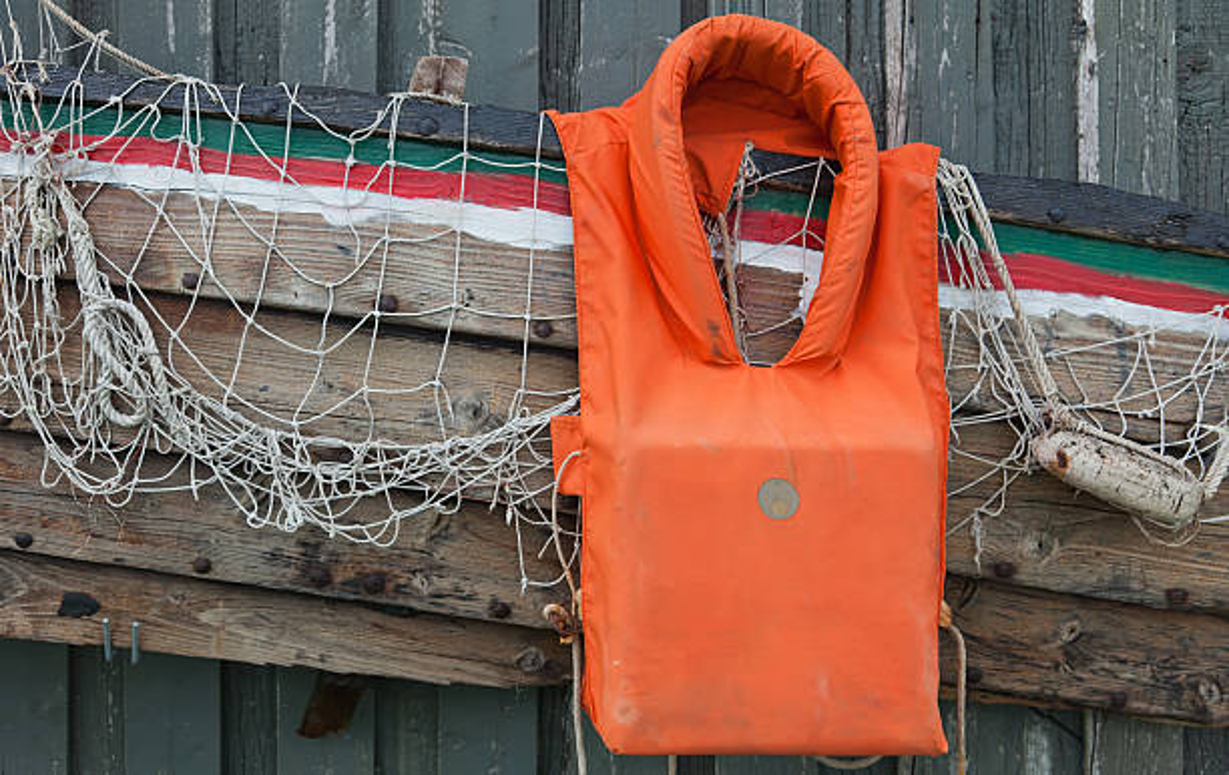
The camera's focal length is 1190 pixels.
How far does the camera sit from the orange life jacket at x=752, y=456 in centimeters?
98.1

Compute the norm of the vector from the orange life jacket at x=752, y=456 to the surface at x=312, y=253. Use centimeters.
44.1

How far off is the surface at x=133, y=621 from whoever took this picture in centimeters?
111.0

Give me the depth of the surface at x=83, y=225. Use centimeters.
107.1

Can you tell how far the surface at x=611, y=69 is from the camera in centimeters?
125.2

